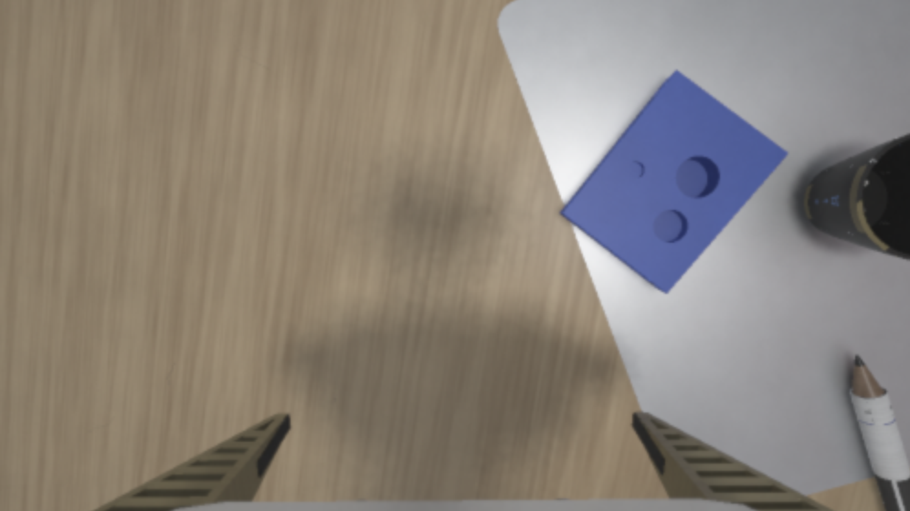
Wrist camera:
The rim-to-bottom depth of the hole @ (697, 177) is 0.6 inches.
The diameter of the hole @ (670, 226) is 0.7 inches.
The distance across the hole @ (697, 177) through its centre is 0.8 inches.
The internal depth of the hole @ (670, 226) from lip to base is 0.3 inches.
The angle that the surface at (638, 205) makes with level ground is 0°.
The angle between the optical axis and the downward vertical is 10°.
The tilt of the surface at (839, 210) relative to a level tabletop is 80°.
